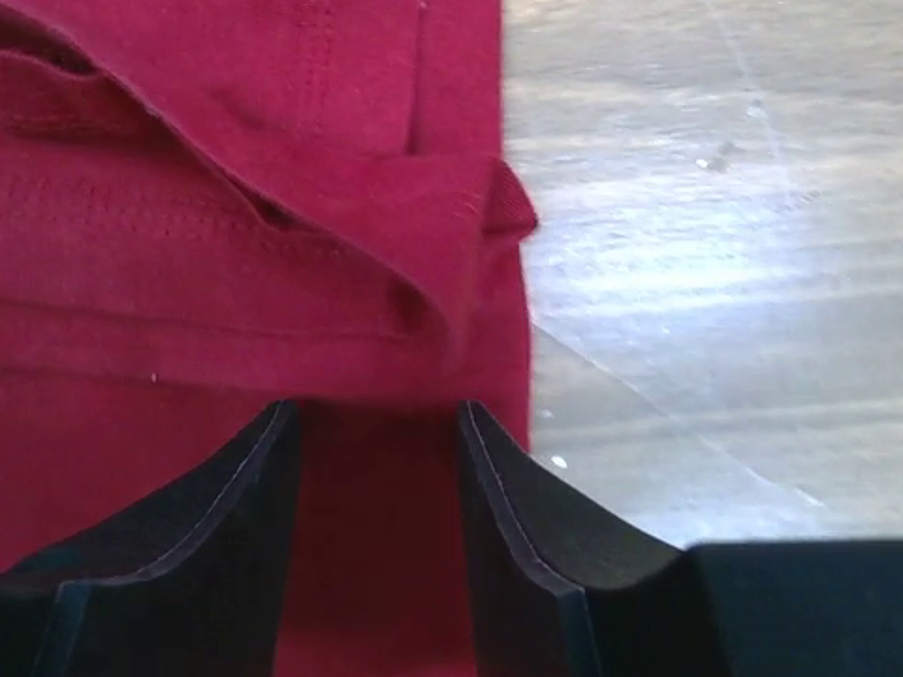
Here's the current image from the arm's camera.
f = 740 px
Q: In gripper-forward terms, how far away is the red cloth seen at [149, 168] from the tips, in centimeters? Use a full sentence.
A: Ignoring sideways offset, the red cloth seen at [149, 168] is ahead of the fingertips along the approach axis by 3.6 cm.
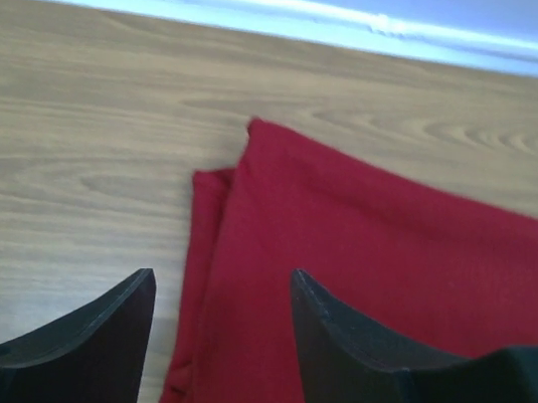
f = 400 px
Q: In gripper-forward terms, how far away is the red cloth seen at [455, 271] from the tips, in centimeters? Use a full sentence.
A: Ignoring sideways offset, the red cloth seen at [455, 271] is ahead of the fingertips along the approach axis by 7.3 cm.
